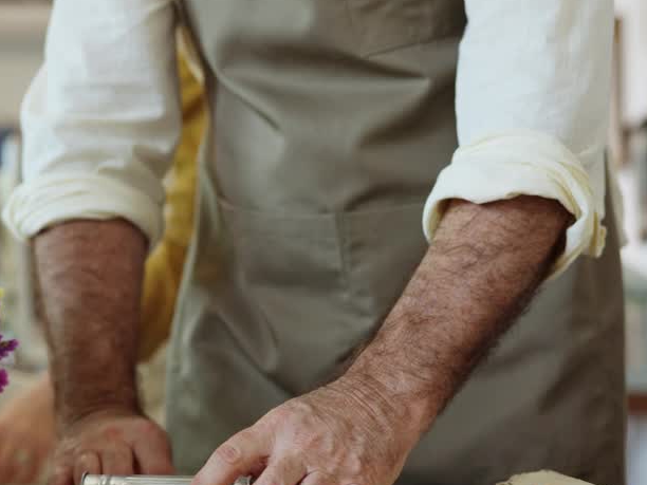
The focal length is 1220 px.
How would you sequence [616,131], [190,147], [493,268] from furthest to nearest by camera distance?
[616,131]
[190,147]
[493,268]

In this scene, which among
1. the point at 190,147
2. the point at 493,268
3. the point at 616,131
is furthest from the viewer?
the point at 616,131

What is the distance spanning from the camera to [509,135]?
2.99 feet

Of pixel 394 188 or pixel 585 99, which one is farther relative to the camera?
pixel 394 188

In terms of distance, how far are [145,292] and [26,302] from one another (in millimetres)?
1139

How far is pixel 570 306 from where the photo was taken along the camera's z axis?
1.12 m

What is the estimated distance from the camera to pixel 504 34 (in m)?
0.98

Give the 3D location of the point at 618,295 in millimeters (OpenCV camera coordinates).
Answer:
(288, 52, 1194)

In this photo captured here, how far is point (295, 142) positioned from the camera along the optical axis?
1.13 metres

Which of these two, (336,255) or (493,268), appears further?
(336,255)

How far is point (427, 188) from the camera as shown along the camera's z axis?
1127 millimetres

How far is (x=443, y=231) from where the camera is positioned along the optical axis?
92 cm

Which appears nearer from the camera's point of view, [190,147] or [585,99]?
[585,99]

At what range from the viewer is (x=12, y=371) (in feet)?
6.70

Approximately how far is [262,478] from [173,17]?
690 mm

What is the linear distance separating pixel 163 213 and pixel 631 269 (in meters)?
3.18

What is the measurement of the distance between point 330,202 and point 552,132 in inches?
10.1

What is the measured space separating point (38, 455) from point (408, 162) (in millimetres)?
730

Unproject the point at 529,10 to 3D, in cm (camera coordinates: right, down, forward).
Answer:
(16, -18, 98)

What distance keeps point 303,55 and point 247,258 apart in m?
0.21

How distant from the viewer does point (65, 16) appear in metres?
1.27

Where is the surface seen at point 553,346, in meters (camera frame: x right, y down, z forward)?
(0.21, 0.09, 1.11)

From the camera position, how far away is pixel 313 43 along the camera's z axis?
3.63ft
